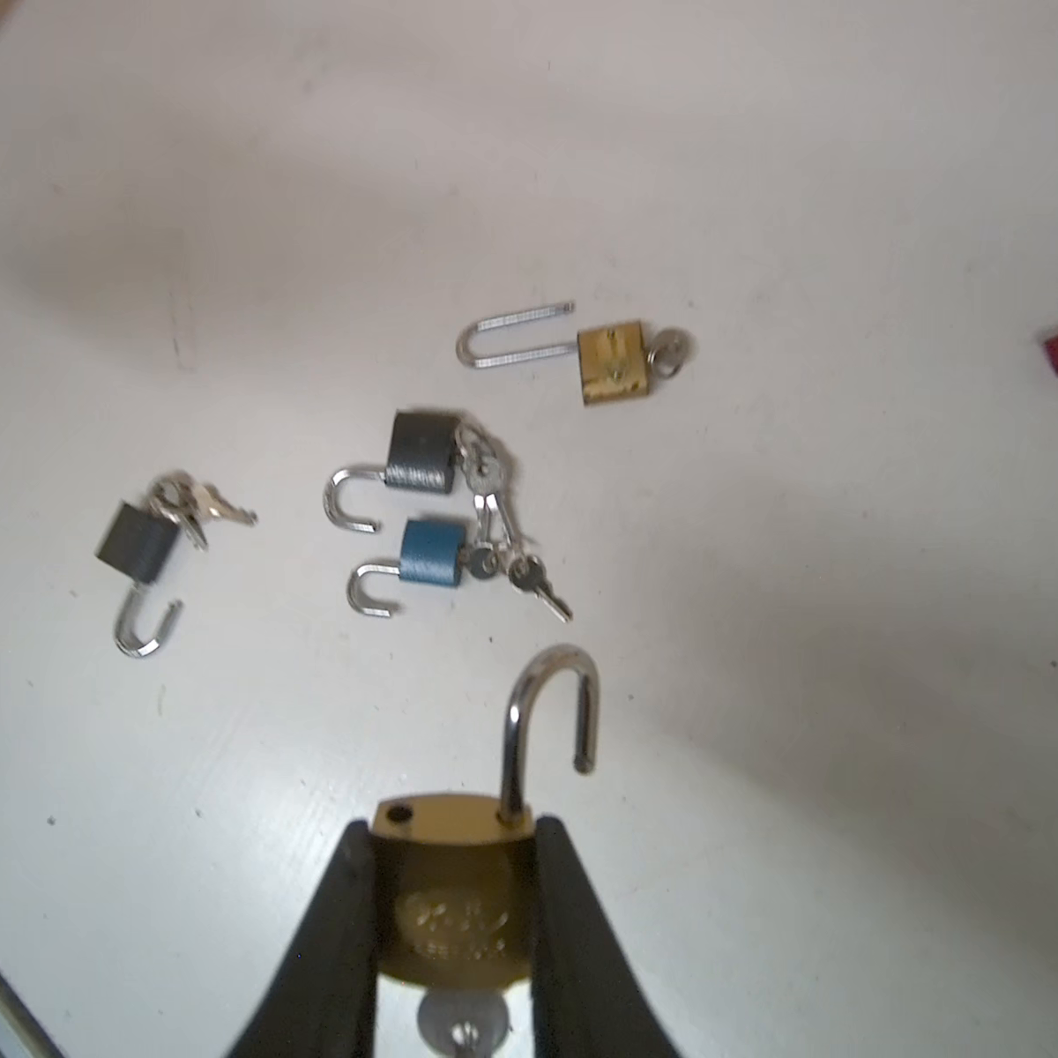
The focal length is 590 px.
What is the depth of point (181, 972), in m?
0.232
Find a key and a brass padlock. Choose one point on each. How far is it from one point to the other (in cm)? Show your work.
Key: pixel (464, 1021), depth ~ 8.5 cm
Brass padlock: pixel (449, 915), depth ~ 8.2 cm
Gap in the image plane ~ 1.6 cm
Depth gap = 8.5 - 8.2 = 0.3 cm
Distance = sqrt(gap in the image plane**2 + depth gap**2) = sqrt(1.6**2 + 0.3**2) = 1.6 cm
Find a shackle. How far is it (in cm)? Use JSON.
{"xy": [517, 727], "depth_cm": 10.6}
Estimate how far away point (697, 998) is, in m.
0.186
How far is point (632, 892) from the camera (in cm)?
19.8
